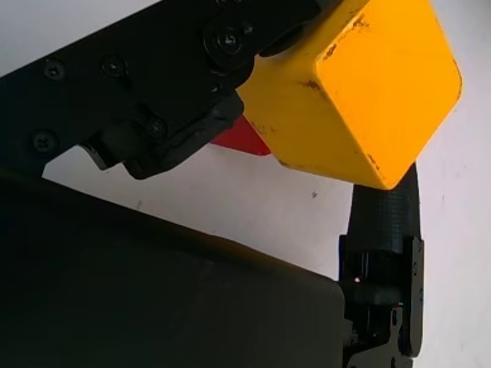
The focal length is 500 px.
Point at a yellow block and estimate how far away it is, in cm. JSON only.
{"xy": [361, 84], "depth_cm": 12.9}
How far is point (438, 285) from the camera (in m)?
0.360
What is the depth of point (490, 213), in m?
0.398
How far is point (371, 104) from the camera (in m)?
0.134
